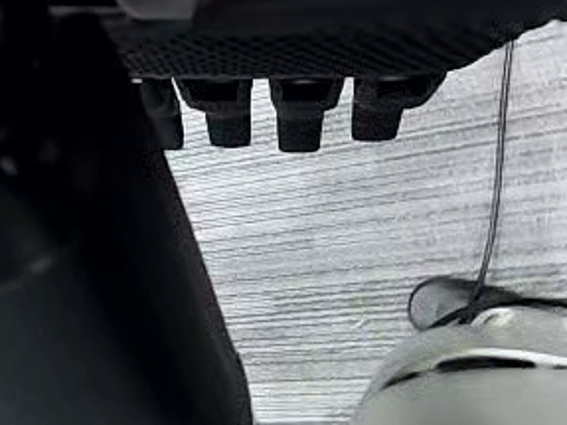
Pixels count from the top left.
Between the spot at (58, 339) and the spot at (427, 305), the one lying at greater depth is the spot at (427, 305).
The range from the camera to the spot at (536, 271) is 60.3 centimetres.
The estimated depth of the spot at (279, 242) from the camera is 67.5 centimetres.
The distance between the lens and the spot at (425, 307) is 61.6 centimetres.
